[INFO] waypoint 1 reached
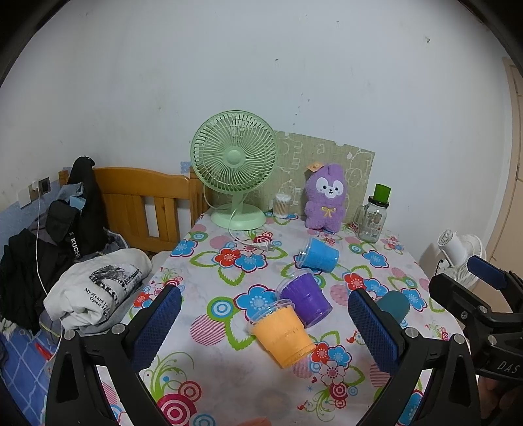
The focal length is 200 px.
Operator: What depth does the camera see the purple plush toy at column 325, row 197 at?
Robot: 0.596 m
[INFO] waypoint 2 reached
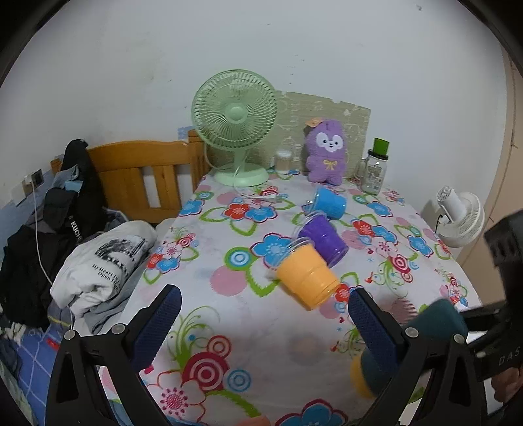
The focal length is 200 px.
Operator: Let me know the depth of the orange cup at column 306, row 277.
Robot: 0.245 m
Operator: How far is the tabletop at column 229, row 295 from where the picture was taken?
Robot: 0.275 m
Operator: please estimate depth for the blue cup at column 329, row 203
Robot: 0.422 m
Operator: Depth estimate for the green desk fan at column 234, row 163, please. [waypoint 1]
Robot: 0.451 m
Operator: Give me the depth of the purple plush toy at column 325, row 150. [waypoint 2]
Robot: 0.577 m
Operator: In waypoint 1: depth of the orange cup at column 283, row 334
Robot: 0.229 m
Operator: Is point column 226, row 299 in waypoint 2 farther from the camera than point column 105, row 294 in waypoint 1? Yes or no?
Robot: no
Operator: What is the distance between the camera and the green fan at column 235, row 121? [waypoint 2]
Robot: 0.422 m
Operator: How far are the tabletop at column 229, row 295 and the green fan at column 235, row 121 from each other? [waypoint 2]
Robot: 0.377 m
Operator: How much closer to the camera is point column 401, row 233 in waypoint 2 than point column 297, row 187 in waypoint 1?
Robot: 0.262 m
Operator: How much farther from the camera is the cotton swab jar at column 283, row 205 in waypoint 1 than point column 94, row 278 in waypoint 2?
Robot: 0.350 m
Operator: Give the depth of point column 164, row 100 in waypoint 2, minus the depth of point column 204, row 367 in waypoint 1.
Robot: 0.327 m
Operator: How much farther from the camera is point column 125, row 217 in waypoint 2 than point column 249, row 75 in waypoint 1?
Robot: 0.245 m
